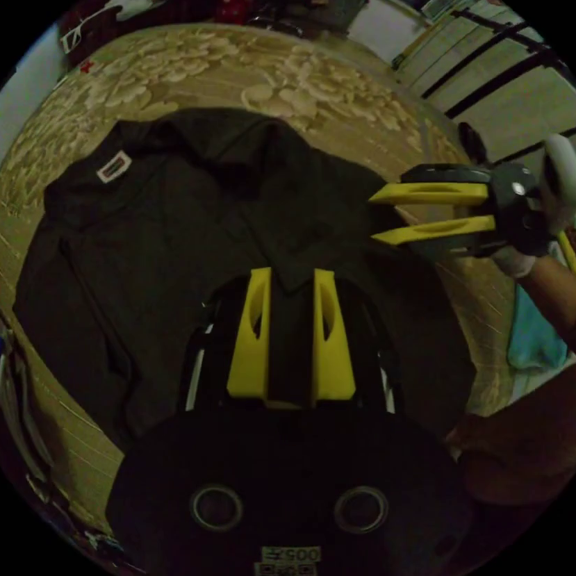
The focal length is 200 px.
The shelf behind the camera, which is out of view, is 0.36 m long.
What distance separates point (346,127) from the dark shirt located at (187,237) (millimeters)? Format: JSON -> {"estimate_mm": 375}
What's the depth of point (128,305) in this frame (millimeters)? Format: JSON -> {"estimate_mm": 188}
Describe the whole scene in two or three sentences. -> A dark garment with a pale label at its collar is laid out on a beige surface with a floral pattern. One gripper with yellow fingers reaches in from the bottom, and a similar one is at the right beside a person's arm. A light blue item lies near the right edge, and the fisheye lens leaves the corners black.
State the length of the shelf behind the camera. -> The shelf behind the camera is 0.36 m long.
quick q: point (346,127) under 700 millimeters from the cam? Format: JSON -> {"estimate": true}
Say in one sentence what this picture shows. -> A dark garment lies spread out on a patterned surface while two grippers with yellow fingers are held over it.
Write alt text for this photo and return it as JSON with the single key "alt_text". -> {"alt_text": "Fisheye view of a dark long-sleeved garment spread on a floral-patterned surface, with two black and yellow grippers above it"}
Give me the depth of the dark shirt located at (187,237). (Unit: millimeters) Format: JSON -> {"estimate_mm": 214}
